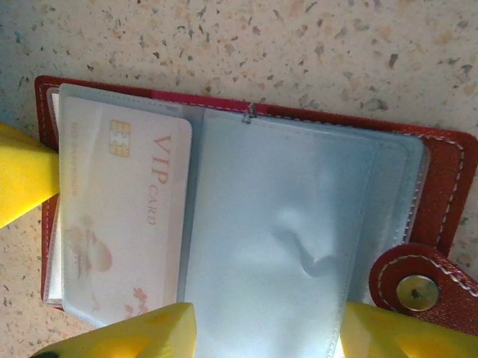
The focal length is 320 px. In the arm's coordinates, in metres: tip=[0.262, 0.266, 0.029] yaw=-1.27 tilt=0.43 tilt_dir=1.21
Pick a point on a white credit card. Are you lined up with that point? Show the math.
White credit card: pixel (124, 155)
Where the gripper would land: (275, 305)
Error right in the picture ≈ -0.052 m
Error up in the picture ≈ 0.046 m
Picture right, in the arm's axes = (cos(yaw), sin(yaw)) = (cos(-1.27), sin(-1.27)) = (0.296, -0.955)
Picture up, in the arm's axes = (-sin(yaw), cos(yaw)) = (0.955, 0.296)
Move = error right × picture right + error up × picture up = -0.052 × (0.296, -0.955) + 0.046 × (0.955, 0.296) = (0.029, 0.063) m
New position = tip + move = (0.262, 0.266) + (0.029, 0.063) = (0.291, 0.329) m
Length of the move = √(0.029² + 0.063²) = 0.069 m
Lined up (within 0.02 m)? 0.069 ≥ 0.02, so no
